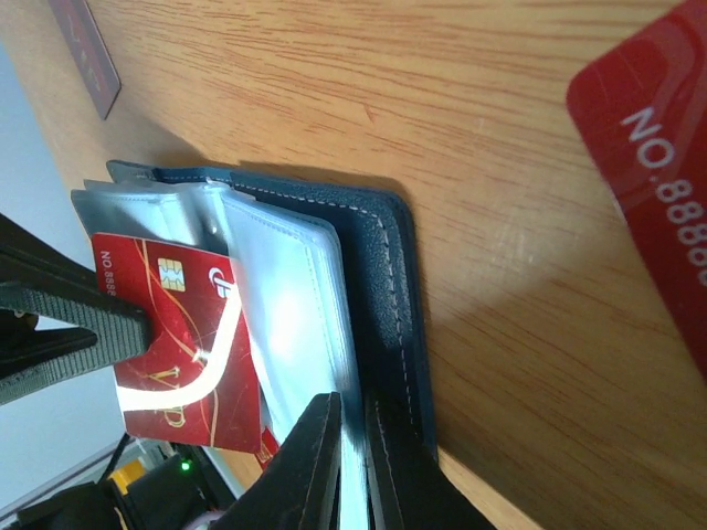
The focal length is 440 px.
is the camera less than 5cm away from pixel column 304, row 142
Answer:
no
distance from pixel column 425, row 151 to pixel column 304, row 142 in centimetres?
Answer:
3.0cm
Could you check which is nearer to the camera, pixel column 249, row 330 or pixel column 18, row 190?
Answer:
pixel column 249, row 330
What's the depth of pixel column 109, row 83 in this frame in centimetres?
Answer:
16.8cm
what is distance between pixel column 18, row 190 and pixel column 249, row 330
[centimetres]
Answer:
49.9cm
